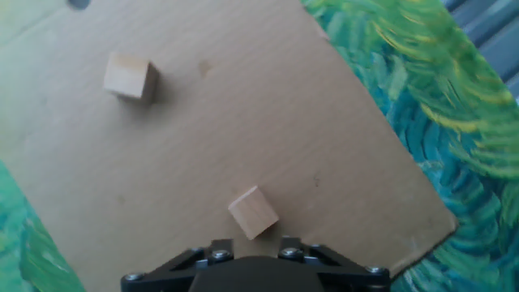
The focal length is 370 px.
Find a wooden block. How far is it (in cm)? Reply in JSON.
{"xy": [251, 209], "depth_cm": 28.5}
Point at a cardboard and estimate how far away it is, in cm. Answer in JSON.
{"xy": [132, 171], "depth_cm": 31.0}
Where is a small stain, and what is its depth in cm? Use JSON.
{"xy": [204, 65], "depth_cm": 31.7}
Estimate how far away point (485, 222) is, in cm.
32.4
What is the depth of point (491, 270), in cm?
32.2
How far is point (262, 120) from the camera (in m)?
0.316
